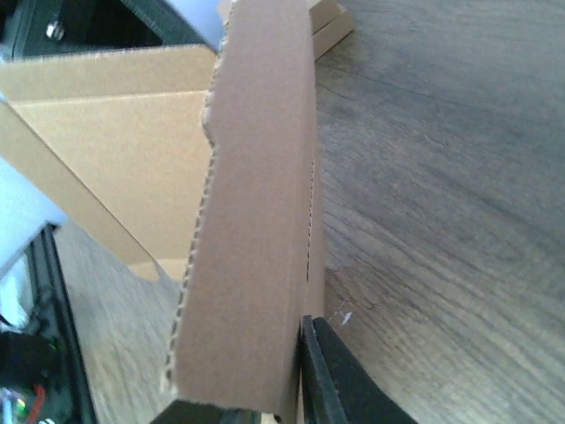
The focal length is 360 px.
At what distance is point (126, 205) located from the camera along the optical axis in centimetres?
22.7

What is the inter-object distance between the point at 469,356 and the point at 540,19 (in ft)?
1.021

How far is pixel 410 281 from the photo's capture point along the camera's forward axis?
0.929 feet

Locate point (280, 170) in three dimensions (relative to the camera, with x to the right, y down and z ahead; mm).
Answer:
(0, -8, 72)

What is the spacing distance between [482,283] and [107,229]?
10.50 inches

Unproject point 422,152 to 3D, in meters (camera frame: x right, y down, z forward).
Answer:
(0.127, -0.054, 0.331)

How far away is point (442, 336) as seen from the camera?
254mm

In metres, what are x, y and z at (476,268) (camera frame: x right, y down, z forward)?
(0.140, 0.041, 0.264)

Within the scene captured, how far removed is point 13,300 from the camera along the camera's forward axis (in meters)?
0.592

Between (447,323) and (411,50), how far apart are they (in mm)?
295

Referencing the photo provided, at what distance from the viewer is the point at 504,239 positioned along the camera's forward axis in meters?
0.263

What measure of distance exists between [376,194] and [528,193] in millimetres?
116

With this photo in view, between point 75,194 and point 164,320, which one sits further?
point 164,320

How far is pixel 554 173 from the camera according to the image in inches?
10.51

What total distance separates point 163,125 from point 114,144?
3.3 centimetres

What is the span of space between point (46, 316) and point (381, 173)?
1.596 ft

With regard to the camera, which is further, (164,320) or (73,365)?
(73,365)

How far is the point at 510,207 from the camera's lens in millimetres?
271

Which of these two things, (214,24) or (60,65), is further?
(214,24)

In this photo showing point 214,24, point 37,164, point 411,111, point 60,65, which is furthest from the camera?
point 214,24

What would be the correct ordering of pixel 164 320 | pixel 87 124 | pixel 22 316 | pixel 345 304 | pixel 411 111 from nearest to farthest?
1. pixel 87 124
2. pixel 345 304
3. pixel 411 111
4. pixel 164 320
5. pixel 22 316

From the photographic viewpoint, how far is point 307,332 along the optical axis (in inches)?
3.19

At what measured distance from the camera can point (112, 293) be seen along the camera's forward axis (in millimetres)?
466
